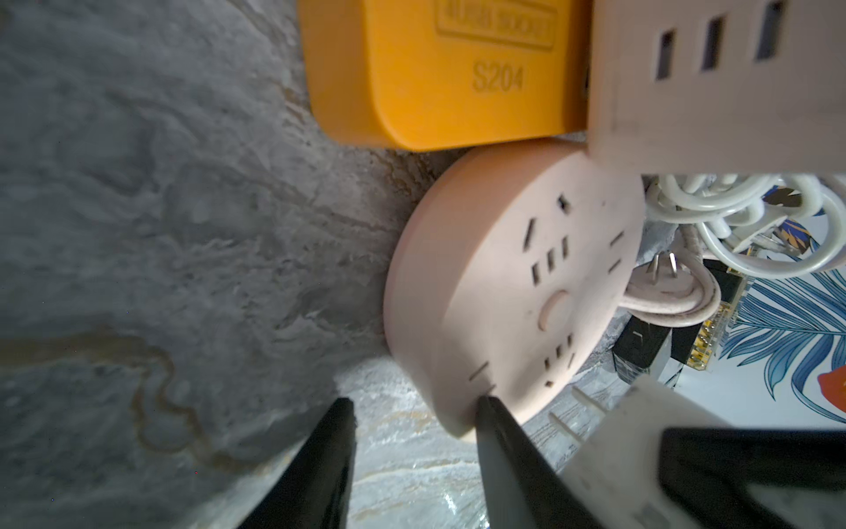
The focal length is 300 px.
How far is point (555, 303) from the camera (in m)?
0.089
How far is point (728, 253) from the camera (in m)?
0.204
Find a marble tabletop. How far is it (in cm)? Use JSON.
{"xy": [183, 229], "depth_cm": 6.1}
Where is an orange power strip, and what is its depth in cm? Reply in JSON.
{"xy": [435, 77], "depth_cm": 5.1}
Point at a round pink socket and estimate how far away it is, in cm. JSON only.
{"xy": [503, 284], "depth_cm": 7.4}
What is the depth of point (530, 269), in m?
0.078
